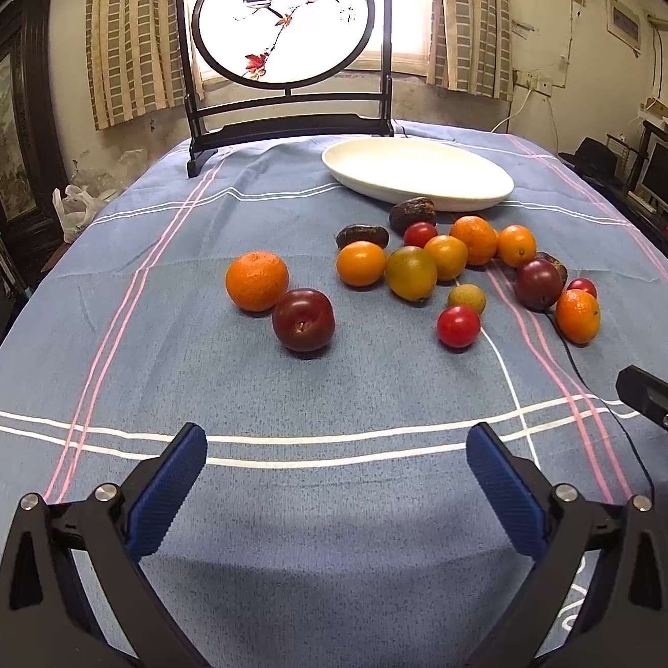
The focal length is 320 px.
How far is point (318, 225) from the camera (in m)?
0.298
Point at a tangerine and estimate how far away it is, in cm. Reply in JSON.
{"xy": [256, 281], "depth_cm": 20.3}
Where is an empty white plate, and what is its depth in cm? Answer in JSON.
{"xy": [417, 167], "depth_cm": 40.8}
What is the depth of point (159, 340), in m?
0.207
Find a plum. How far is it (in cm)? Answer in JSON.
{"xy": [303, 319], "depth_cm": 17.9}
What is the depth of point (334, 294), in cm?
23.3
